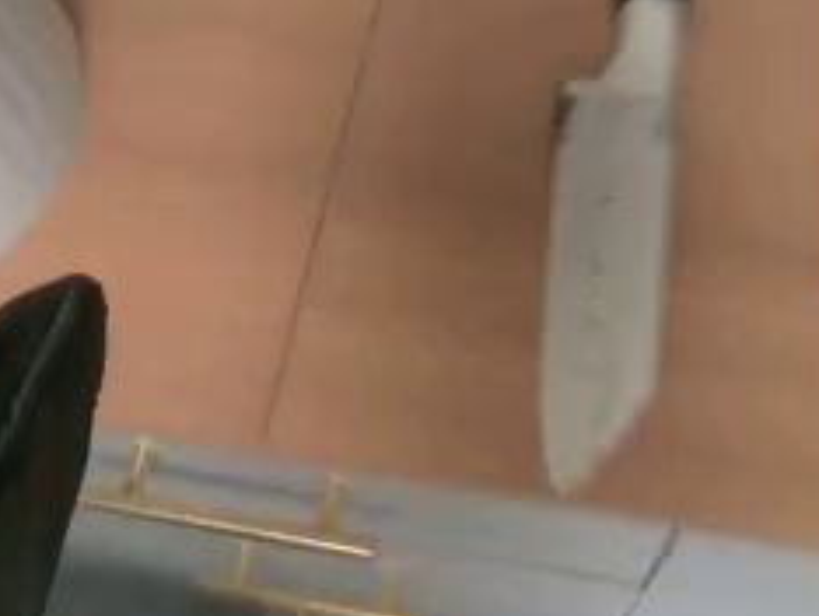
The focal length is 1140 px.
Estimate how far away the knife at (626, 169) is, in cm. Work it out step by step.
True size ≈ 4.5 cm
Edges: (553, 163), (672, 173)
Size in pixels = √((672 - 553)² + (173 - 163)²) = 119 px
Depth = focal length · true size / size in pixels = 1140 · 4.5 / 119 = 43.1 cm
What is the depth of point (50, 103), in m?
0.426
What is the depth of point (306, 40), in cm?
46.4
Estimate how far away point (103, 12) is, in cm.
47.7
